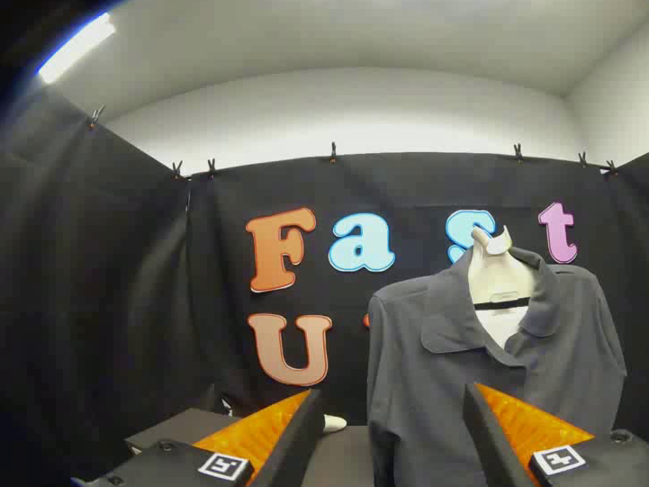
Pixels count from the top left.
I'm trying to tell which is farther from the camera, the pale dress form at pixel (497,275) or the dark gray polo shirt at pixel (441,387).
pale dress form

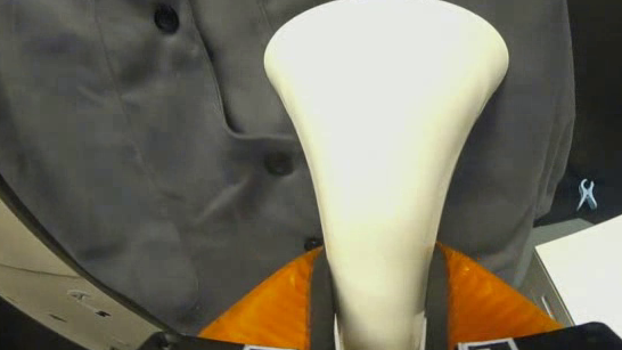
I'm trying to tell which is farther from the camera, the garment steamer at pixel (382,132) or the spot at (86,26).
spot at (86,26)

